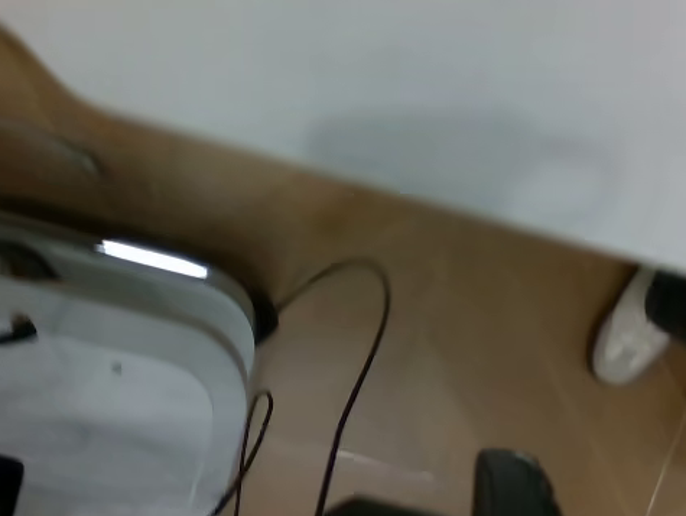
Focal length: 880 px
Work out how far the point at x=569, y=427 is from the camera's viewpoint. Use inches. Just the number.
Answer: 54.4
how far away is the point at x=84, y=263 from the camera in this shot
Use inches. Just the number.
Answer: 31.8
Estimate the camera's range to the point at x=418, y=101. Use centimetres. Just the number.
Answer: 38.3
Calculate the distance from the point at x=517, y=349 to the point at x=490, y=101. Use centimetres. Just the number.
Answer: 100.5
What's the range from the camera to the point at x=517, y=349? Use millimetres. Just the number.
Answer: 1348
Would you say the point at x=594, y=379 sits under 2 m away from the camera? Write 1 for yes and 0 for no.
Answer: 1
